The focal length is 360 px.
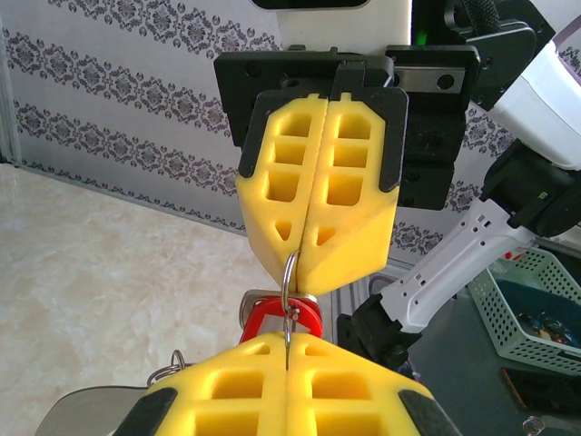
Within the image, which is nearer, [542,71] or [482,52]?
[482,52]

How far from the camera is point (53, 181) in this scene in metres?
0.710

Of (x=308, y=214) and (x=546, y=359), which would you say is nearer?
(x=308, y=214)

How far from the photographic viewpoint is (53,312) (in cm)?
50.2

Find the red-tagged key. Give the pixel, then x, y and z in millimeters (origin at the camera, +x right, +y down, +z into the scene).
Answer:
(279, 315), at (-2, 28, 105)

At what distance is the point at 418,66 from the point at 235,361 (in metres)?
0.126

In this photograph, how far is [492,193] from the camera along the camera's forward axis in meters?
0.412

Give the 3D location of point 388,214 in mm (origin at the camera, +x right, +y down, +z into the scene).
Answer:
(30, -2, 104)

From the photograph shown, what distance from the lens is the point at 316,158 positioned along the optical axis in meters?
0.112

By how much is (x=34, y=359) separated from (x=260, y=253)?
47.9cm

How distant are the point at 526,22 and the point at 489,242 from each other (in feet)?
0.862

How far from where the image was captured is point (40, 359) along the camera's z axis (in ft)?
1.473

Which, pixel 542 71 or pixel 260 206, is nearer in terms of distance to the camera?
pixel 260 206

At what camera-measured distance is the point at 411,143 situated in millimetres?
152

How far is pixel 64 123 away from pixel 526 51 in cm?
79.2

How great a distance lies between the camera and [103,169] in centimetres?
77.9

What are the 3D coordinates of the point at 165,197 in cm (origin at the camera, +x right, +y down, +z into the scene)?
(-26.9, -5.3, 80.8)

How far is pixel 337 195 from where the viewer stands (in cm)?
11.2
